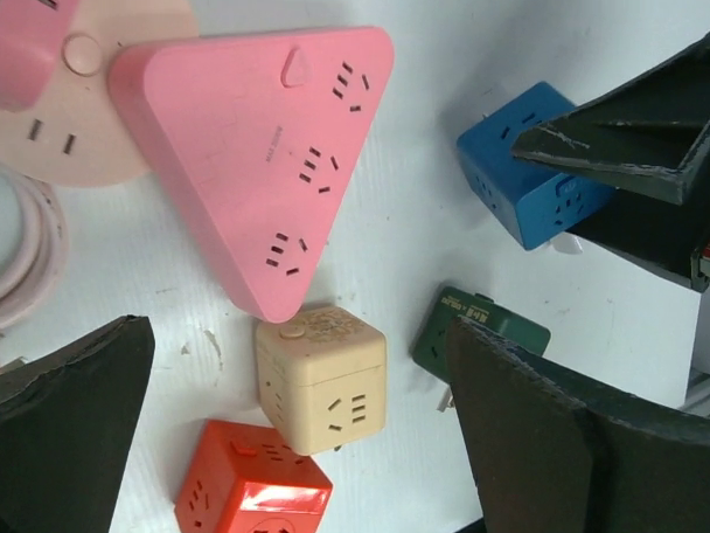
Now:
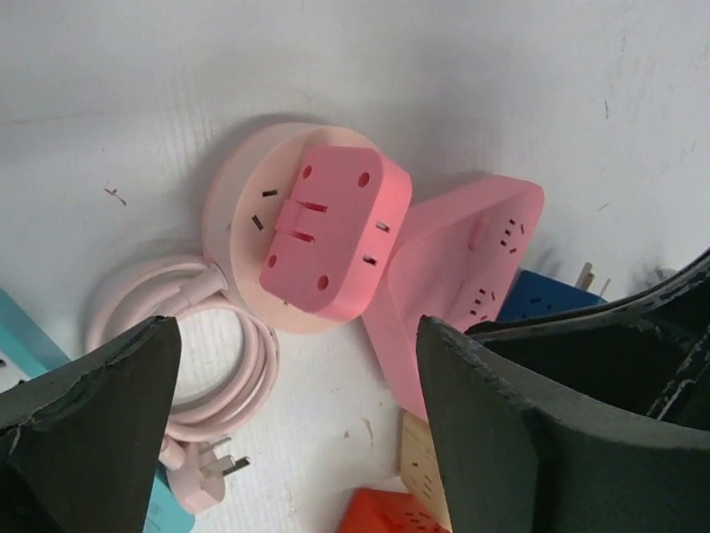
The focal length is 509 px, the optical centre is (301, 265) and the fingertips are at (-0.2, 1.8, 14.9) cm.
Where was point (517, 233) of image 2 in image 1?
[358, 86]
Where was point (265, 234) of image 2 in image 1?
out of view
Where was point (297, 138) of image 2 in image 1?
out of view
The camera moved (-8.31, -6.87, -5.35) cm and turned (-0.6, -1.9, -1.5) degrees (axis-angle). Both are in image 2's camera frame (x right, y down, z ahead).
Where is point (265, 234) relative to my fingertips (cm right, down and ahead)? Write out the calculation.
Match in image 1: out of view, so can't triangulate
Depth by eye ≈ 22.5 cm
Right of the camera = (x - centre x) × depth / focal length = (265 - 301) × 22.5 / 509 = -1.6 cm
Down from the camera = (y - centre y) × depth / focal length = (234 - 265) × 22.5 / 509 = -1.4 cm
Offset = (right, down, depth) - fingertips = (-1.6, -1.4, 22.5) - (-0.2, 1.8, 14.9) = (-1.4, -3.2, 7.6) cm
Between the fingers? no
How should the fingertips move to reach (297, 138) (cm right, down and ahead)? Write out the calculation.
Match in image 1: out of view, so can't triangulate
Depth by eye ≈ 22.1 cm
Right of the camera = (x - centre x) × depth / focal length = (297 - 301) × 22.1 / 509 = -0.2 cm
Down from the camera = (y - centre y) × depth / focal length = (138 - 265) × 22.1 / 509 = -5.5 cm
Offset = (right, down, depth) - fingertips = (-0.2, -5.5, 22.1) - (-0.2, 1.8, 14.9) = (0.0, -7.3, 7.2) cm
Between the fingers? no
